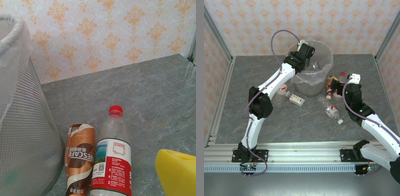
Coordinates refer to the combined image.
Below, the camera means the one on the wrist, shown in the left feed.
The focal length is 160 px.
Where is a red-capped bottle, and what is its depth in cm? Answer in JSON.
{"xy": [113, 159], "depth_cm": 26.9}
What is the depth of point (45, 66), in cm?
55.2
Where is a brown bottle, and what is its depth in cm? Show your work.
Pixel: (80, 157)
Edge pixels: (65, 159), (93, 159)
Size in pixels = 93 - 65 = 28 px
Actual size ≈ 5.3 cm
Depth = focal length * actual size / size in pixels = 160 * 5.3 / 28 = 30.3 cm
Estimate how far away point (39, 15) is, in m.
0.45
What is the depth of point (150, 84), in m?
0.47
